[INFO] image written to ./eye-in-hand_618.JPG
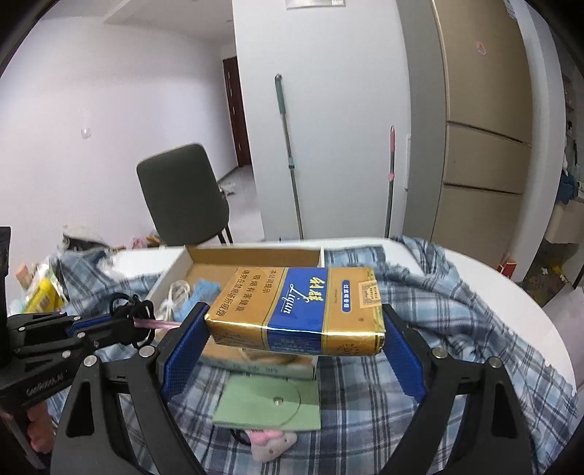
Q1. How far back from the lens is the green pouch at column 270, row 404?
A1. 16.9 centimeters

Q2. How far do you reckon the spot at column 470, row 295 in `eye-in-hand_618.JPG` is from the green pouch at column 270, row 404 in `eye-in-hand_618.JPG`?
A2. 28.2 centimeters

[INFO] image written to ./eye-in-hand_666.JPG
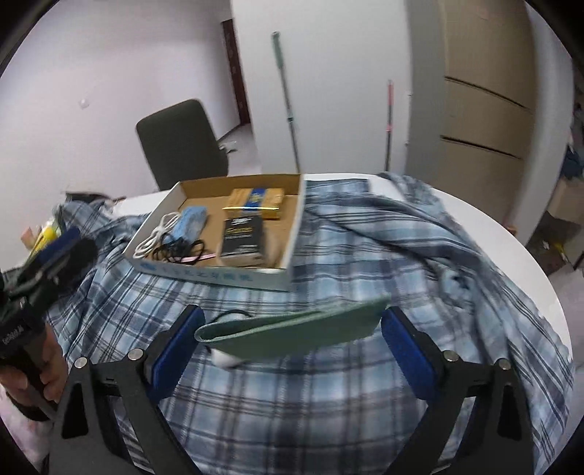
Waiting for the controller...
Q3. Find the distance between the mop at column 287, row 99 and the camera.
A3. 109.5 centimeters

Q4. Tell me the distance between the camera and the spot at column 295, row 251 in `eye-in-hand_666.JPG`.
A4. 28.0 centimeters

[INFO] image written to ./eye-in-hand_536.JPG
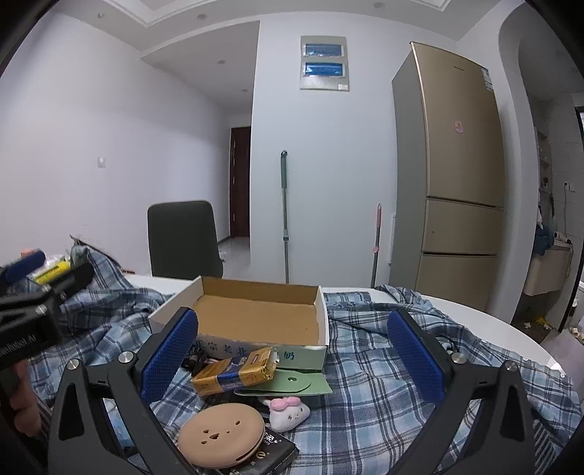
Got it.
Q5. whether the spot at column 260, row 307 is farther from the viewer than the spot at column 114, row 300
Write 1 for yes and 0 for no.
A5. 1

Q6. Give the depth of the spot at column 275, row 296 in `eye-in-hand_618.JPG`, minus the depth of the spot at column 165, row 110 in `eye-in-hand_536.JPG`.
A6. -181.2 centimeters

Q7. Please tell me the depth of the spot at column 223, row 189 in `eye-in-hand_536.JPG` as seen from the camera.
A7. 389.8 centimeters

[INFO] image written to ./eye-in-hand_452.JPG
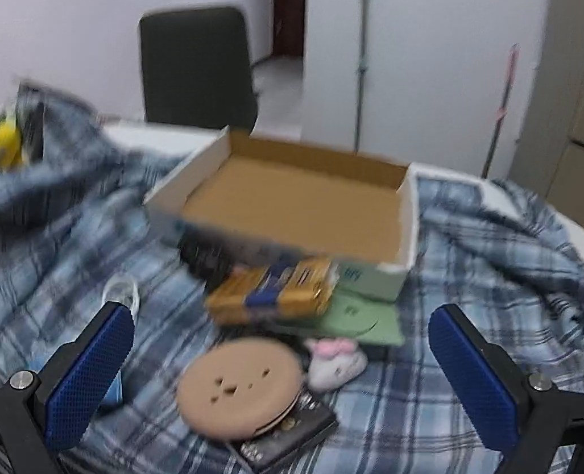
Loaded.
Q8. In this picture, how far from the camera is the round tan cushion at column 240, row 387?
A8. 19.2 centimeters

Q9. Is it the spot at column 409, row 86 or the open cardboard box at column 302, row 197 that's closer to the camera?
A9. the open cardboard box at column 302, row 197

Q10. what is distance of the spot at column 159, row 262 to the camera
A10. 31.3 centimeters

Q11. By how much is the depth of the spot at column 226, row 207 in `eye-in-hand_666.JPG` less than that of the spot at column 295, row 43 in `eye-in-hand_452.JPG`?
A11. 334.8 centimeters

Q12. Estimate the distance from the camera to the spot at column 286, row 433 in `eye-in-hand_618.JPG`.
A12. 14.5 centimeters

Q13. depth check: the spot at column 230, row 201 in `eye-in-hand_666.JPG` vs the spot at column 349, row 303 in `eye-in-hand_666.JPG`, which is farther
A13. the spot at column 230, row 201 in `eye-in-hand_666.JPG`

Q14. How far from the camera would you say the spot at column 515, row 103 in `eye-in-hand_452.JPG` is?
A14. 110.7 centimeters

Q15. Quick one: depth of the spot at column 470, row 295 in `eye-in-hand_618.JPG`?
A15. 22.9 centimeters

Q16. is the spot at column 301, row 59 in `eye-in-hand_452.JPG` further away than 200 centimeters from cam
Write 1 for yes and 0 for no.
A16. 1

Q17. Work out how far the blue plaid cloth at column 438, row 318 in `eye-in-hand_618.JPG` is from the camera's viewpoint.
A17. 20.8 centimeters

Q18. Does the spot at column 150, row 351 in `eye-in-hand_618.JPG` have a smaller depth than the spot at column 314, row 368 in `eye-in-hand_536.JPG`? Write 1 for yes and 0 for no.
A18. 1

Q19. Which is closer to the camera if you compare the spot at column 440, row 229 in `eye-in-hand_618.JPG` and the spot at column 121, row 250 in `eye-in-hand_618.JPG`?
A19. the spot at column 121, row 250 in `eye-in-hand_618.JPG`

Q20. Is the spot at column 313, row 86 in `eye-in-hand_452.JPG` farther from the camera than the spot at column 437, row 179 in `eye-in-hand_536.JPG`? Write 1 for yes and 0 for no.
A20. 1

